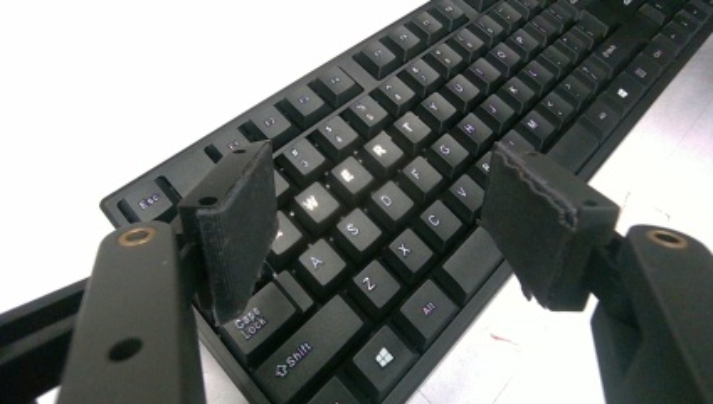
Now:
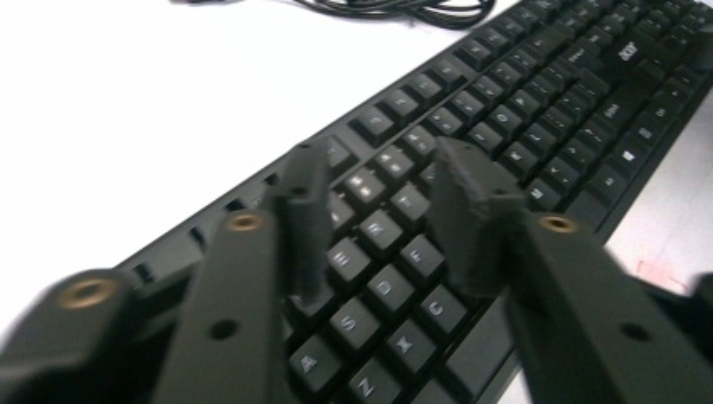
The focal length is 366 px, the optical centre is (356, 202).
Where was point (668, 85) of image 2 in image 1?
[667, 28]
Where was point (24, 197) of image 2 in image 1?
[48, 121]
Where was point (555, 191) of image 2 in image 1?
[550, 122]
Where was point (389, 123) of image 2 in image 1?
[392, 57]
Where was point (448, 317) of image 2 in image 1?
[444, 228]
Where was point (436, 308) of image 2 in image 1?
[432, 221]
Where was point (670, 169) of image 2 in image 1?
[663, 110]
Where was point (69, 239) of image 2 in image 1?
[92, 159]
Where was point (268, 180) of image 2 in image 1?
[277, 106]
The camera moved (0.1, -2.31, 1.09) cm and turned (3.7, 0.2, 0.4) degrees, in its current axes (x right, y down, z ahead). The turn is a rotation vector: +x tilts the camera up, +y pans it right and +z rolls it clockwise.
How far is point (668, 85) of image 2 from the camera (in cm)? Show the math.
Match in image 1: (667, 28)
Lens distortion: small
Corrected for the turn = (667, 28) rotated by (-3.7, -0.2, -0.4) degrees = (655, 55)
Disparity in y = 55 - 85 = -30 px
Pixels from centre = 55 - 202 = -147 px
Depth = (focal length · move down - pixels from centre · move ahead) / disparity = (366 · (-2.31) - (-147) · 1.09) / (-30) = (-845.46 - (-160.23)) / (-30) = -685.23 / (-30) = 22.8 cm
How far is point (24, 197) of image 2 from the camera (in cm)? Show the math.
Match in image 1: (48, 121)
Lens distortion: small
Corrected for the turn = (48, 121) rotated by (-3.7, -0.2, -0.4) degrees = (49, 147)
Disparity in y = 147 - 197 = -50 px
Pixels from centre = 147 - 202 = -55 px
Depth = (focal length · move down - pixels from centre · move ahead) / disparity = (366 · (-2.31) - (-55) · 1.09) / (-50) = (-845.46 - (-59.95)) / (-50) = -785.51 / (-50) = 15.7 cm
